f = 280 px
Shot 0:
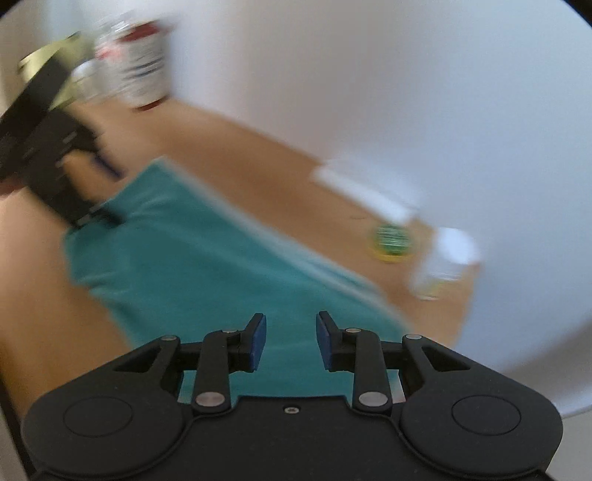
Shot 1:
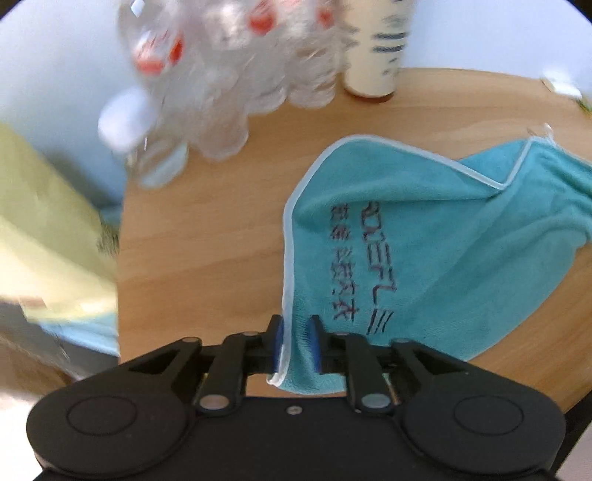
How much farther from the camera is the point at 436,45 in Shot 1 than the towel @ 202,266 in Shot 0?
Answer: 47 mm
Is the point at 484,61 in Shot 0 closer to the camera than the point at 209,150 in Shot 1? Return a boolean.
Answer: true
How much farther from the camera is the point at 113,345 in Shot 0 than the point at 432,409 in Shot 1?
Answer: 144 mm
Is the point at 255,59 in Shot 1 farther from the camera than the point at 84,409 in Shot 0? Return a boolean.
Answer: true
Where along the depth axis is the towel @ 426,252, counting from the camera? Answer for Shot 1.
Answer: approx. 230 mm
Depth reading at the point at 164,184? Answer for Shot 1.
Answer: approx. 305 mm
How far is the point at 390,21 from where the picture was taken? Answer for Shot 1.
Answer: approx. 191 mm
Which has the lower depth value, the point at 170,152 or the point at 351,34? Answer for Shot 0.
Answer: the point at 351,34
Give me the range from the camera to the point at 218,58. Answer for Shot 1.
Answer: approx. 234 mm
